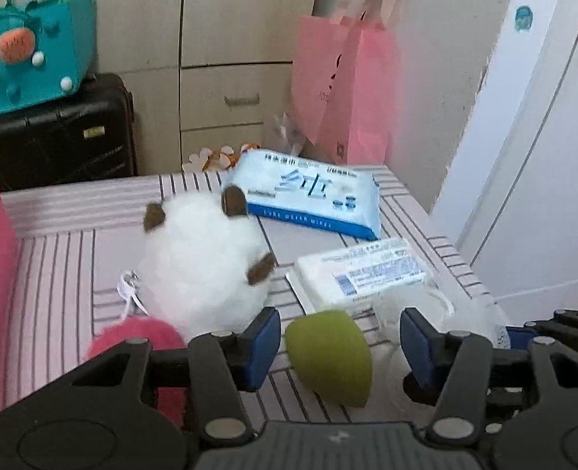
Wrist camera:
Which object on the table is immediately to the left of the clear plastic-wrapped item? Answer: The green rounded object is immediately to the left of the clear plastic-wrapped item.
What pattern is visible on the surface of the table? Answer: Streaky, wood-grain-like stripes
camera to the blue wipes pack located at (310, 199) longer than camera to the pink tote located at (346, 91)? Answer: no
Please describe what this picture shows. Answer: The picture shows a tabletop with a fluffy white object, a green rounded object, a red object and several light-coloured packs, with black gripper parts in the foreground and bags and a cabinet behind.
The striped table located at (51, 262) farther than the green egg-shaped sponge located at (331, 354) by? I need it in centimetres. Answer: 5.3 cm
